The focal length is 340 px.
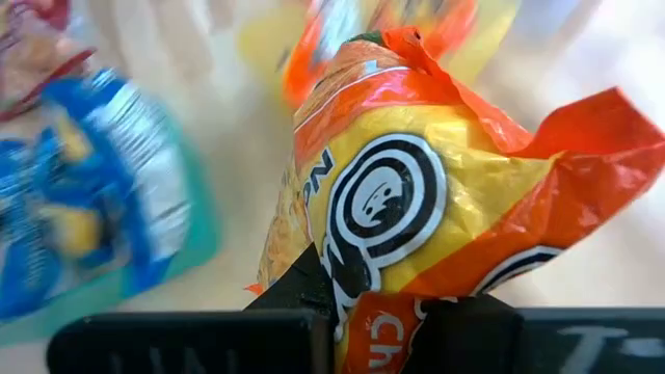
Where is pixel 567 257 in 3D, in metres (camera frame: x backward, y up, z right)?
(-0.227, -0.047, 0.160)

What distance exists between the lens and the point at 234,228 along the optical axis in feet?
0.898

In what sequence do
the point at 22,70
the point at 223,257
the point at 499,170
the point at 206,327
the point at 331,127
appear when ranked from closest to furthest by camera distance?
1. the point at 206,327
2. the point at 499,170
3. the point at 331,127
4. the point at 223,257
5. the point at 22,70

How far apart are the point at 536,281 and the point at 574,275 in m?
0.024

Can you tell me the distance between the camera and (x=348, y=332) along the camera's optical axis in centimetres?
6.2

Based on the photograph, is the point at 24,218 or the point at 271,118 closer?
the point at 24,218

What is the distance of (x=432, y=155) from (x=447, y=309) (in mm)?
28

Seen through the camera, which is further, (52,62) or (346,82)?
(52,62)

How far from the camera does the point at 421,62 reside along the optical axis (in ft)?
0.272

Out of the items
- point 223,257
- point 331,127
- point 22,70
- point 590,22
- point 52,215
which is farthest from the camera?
point 22,70

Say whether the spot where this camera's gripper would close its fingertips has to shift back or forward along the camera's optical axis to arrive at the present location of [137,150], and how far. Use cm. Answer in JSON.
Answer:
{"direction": "forward", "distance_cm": 7.3}

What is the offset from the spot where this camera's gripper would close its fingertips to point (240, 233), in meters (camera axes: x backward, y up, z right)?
(-0.162, -0.018, -0.083)

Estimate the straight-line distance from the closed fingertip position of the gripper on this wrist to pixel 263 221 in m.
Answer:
0.175

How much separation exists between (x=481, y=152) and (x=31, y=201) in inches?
9.57

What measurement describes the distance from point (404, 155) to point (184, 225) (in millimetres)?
174

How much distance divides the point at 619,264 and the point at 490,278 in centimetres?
23.3

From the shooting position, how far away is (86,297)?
263 mm

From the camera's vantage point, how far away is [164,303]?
0.258m

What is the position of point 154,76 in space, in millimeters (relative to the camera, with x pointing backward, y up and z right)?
(-354, 117, -186)

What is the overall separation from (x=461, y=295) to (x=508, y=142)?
0.029m

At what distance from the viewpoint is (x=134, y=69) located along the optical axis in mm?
364

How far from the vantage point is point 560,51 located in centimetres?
29.0

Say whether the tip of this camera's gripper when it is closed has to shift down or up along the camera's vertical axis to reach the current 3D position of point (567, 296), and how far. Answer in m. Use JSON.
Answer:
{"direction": "down", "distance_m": 0.053}

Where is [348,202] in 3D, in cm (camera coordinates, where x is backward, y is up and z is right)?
(-6.9, -0.3, 0.4)

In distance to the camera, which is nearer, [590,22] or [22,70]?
[590,22]

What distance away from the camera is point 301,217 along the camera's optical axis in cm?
10.8

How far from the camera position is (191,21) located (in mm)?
379
